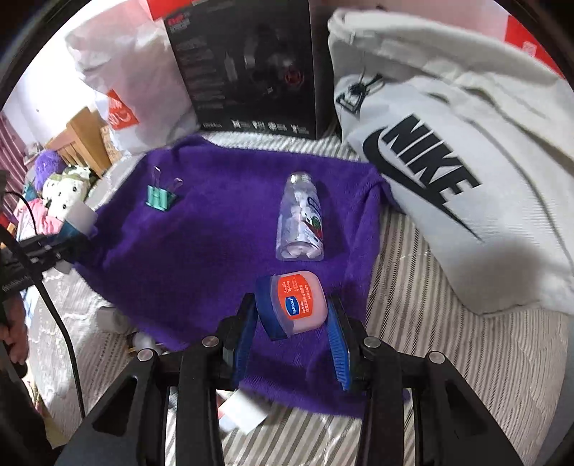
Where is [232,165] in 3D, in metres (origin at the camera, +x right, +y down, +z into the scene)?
(-0.069, -0.091, 0.238)

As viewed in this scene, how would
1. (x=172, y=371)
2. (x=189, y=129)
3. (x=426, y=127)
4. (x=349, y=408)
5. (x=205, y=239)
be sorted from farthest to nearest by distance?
(x=189, y=129)
(x=205, y=239)
(x=426, y=127)
(x=349, y=408)
(x=172, y=371)

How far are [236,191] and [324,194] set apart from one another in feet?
0.32

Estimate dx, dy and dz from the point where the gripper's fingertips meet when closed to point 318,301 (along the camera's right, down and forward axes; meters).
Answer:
(0.012, -0.007, -0.018)

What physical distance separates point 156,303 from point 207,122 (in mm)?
291

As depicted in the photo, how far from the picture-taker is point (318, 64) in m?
0.19

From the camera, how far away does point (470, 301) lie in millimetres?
141

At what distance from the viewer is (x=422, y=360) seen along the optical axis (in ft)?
0.22

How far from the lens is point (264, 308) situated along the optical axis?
0.351 feet

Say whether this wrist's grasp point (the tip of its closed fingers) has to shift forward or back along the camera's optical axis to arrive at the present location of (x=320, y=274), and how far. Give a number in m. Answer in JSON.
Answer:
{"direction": "forward", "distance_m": 0.050}

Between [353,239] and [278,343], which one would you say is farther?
[353,239]

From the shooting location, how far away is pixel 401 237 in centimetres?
19.5

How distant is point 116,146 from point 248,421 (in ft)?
1.72

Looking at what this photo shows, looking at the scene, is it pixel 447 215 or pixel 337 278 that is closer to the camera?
pixel 447 215

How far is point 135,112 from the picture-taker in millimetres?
227

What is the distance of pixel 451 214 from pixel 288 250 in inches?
5.09

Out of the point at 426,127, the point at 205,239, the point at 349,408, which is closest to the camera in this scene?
the point at 349,408

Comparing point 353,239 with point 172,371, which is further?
point 353,239

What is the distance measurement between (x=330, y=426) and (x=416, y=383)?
0.10m

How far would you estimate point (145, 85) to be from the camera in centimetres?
20.6

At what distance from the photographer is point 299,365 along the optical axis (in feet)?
0.47

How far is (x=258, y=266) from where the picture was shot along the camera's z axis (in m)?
0.19

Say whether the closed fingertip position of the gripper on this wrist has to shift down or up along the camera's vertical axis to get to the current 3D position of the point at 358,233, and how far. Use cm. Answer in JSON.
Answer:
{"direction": "up", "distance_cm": 4.5}

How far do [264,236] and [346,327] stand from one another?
0.431ft

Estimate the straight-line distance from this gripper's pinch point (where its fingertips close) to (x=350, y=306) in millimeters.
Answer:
38

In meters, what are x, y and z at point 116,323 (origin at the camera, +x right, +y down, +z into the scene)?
(-0.171, 0.077, 0.155)

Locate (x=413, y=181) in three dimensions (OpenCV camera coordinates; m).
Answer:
(0.099, -0.051, 0.156)
